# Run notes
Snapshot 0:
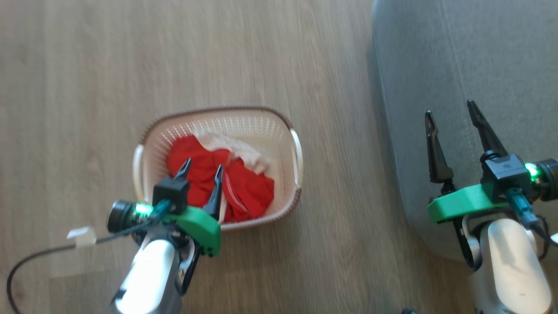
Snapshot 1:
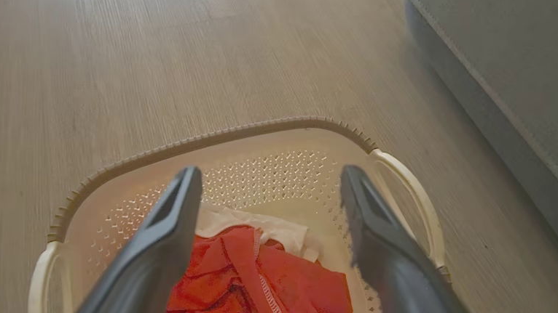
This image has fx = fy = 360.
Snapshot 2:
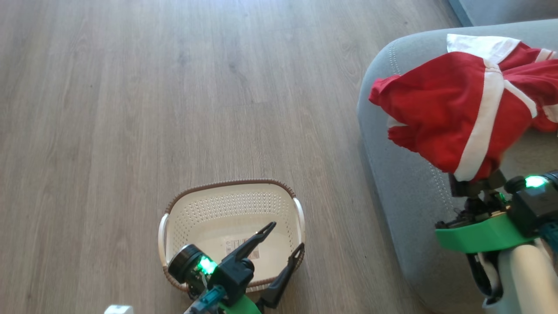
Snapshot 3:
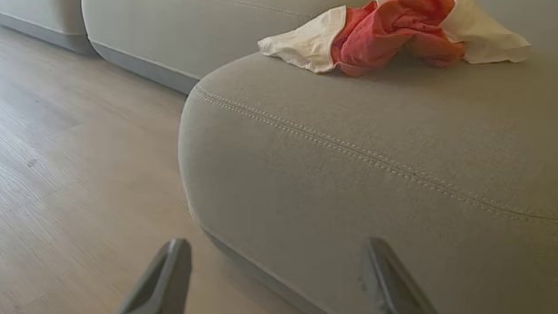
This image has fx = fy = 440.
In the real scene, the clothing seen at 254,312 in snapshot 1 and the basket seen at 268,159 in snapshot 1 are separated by 5.9 in, point to point.
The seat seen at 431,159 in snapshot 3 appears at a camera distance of 16.3 in.
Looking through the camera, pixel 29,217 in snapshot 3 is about 36.1 in away.
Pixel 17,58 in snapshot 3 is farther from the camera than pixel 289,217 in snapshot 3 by 51.5 in.
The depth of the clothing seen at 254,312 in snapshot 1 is 13.2 in.
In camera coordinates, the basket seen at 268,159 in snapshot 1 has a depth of 15.1 in.
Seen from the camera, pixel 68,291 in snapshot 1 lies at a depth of 10.7 in.
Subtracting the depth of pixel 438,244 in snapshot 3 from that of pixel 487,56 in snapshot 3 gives 6.1 in.
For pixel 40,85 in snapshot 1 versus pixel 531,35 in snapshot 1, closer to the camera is pixel 531,35 in snapshot 1.
